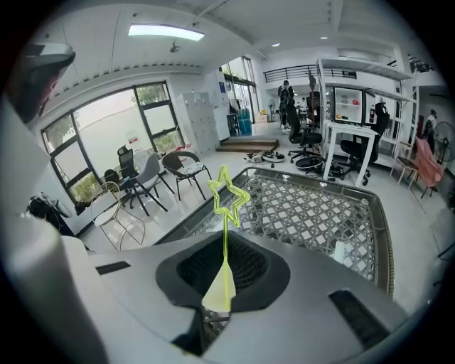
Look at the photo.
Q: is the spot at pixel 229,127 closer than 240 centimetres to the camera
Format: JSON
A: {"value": false}
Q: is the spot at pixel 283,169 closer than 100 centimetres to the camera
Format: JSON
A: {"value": false}
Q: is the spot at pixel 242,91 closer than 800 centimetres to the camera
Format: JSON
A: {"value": true}
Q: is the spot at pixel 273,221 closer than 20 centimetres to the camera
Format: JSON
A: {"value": false}
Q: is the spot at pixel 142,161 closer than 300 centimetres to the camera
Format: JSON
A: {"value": true}
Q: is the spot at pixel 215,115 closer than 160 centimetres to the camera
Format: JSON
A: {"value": false}
